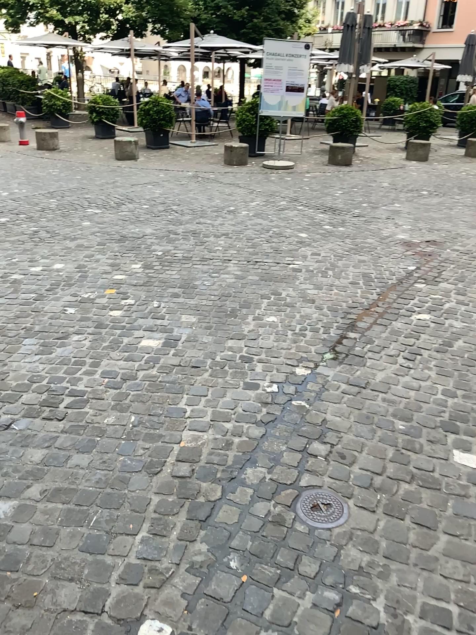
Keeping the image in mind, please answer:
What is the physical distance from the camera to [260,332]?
3.52 meters

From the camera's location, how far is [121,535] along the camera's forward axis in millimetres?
1869

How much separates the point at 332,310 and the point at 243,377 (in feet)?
4.02

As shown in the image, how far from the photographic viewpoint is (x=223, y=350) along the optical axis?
3270 mm

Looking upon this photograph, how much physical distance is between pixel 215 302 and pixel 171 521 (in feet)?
7.27

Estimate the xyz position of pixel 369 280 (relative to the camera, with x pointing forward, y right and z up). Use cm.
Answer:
(448, 112, 26)

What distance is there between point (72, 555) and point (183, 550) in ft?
1.23

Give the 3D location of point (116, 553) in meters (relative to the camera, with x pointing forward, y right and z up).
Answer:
(1.80, -0.41, -0.83)

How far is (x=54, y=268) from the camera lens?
4684mm

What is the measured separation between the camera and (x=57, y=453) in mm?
2291

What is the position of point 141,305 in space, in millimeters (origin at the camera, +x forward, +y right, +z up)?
(3920, -711, 40)

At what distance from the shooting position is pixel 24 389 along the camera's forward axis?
2.81 m

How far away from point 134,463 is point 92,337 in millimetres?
1344

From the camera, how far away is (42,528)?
6.18 ft

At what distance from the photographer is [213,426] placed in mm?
2523

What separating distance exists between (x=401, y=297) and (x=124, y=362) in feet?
7.43

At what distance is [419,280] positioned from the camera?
448 cm
